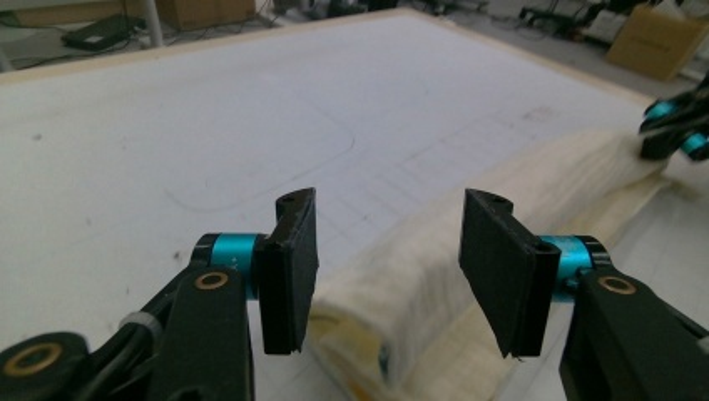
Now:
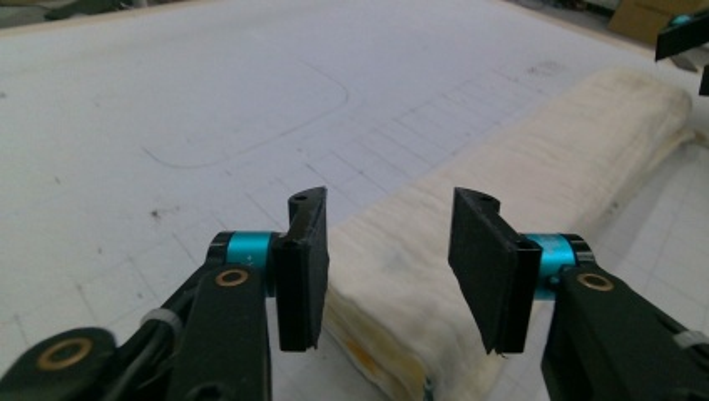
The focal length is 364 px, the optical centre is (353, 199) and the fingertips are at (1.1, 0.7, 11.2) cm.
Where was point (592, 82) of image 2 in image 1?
[581, 134]
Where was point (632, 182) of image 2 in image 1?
[614, 227]
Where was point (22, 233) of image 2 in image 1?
[58, 272]
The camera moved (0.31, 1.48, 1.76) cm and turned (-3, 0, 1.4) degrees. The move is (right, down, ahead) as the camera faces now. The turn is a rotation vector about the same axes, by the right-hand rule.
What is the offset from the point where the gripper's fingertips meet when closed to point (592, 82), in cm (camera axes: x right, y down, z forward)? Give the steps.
Match in image 1: (581, 134)
Lens distortion: small
Corrected for the turn = (581, 134) rotated by (3, 0, -1.4) degrees = (582, 108)
Shift in y = 108 − 82 = 26 px
Pixels from centre = 108 − 199 = -91 px
Depth = (focal length × move down − pixels from centre × move ahead) ÷ shift = (364 × 1.48 − (-91) × 1.76) ÷ 26 = (538.72 − (-160.16)) ÷ 26 = 698.88 ÷ 26 = 26.9 cm
Right of the camera ≈ 18.0 cm
Down from the camera ≈ -8.7 cm
Offset = (right, down, depth) − fingertips = (18.0, -8.7, 26.9) − (1.1, 0.7, 11.2) = (16.9, -9.4, 15.7) cm
Would the fingertips close on that exact spot? no
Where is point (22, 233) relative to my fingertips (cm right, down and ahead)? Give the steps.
Match in image 1: (58, 272)
Lens distortion: small
Corrected for the turn = (58, 272) rotated by (3, 0, -1.4) degrees = (62, 259)
Shift in x = 62 − 22 = 40 px
Pixels from centre = 62 − 353 = -291 px
Depth = (focal length × move right − pixels from centre × move ahead) ÷ shift = (364 × 0.31 − (-291) × 1.76) ÷ 40 = (112.84 − (-512.16)) ÷ 40 = 625 ÷ 40 = 15.6 cm
Right of the camera ≈ -14.4 cm
Down from the camera ≈ 1.5 cm
Offset = (right, down, depth) − fingertips = (-14.4, 1.5, 15.6) − (1.1, 0.7, 11.2) = (-15.5, 0.8, 4.4) cm
Would the fingertips close on that exact spot? no
